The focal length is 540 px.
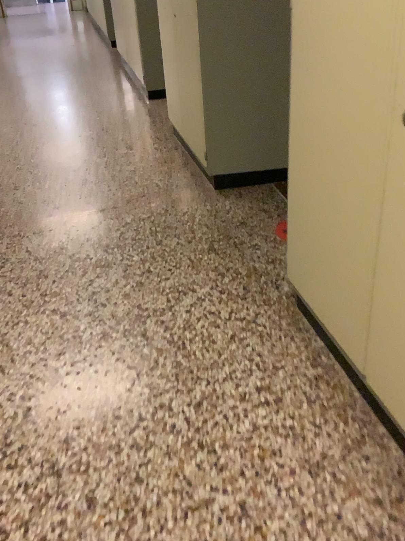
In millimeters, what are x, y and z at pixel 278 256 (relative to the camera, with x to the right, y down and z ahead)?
(367, -69, 2612)

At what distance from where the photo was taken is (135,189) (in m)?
3.47

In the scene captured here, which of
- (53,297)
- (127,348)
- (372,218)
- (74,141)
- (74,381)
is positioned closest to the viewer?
(372,218)

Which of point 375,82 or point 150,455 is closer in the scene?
point 375,82

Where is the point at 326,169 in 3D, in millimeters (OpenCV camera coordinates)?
(379, -308, 1641)

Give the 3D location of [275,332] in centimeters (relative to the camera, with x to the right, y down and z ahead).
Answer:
(29, 24, 213)

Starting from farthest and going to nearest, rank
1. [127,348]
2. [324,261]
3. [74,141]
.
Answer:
[74,141] > [127,348] > [324,261]

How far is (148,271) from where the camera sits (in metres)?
2.59

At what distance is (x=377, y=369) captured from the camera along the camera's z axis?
156 centimetres

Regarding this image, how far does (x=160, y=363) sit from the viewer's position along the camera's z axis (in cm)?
203

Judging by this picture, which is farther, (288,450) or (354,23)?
(288,450)

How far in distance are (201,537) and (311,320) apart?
927 mm

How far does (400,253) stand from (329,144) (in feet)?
1.50

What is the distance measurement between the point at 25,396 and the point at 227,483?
805mm

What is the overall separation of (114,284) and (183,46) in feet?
5.70

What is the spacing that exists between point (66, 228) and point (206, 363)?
4.73 ft

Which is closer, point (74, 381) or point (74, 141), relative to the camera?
point (74, 381)

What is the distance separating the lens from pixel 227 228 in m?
2.91

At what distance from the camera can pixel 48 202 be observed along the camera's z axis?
11.2ft

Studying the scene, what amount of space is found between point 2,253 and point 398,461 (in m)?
2.18

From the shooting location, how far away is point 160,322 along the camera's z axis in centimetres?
225

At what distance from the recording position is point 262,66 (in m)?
3.02

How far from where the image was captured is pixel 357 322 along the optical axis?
162 centimetres
